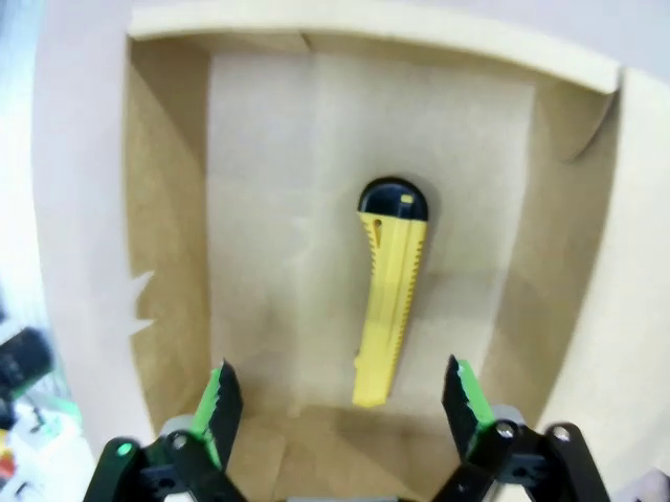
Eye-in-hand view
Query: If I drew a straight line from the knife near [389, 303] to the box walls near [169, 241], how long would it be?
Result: Around 12.0 centimetres, point to point.
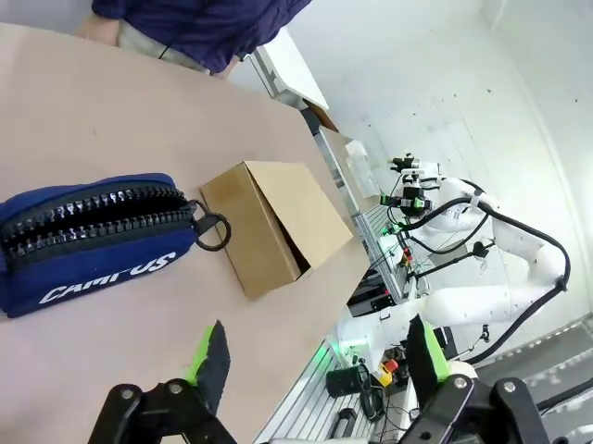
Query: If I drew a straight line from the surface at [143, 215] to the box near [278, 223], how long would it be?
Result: Around 22.8 centimetres, point to point.
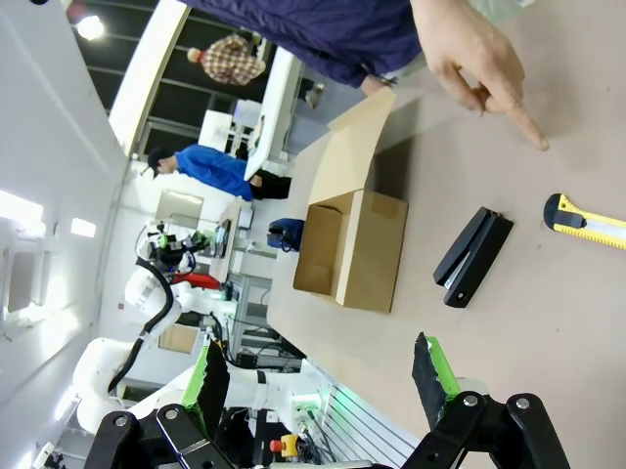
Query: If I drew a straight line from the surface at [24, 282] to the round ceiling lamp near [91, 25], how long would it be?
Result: Around 336.1 centimetres, point to point.
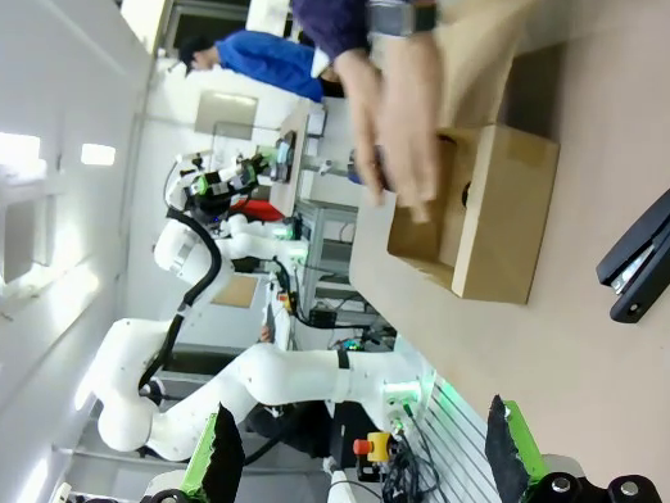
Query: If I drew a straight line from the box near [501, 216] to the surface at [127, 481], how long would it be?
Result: Around 415.2 centimetres, point to point.
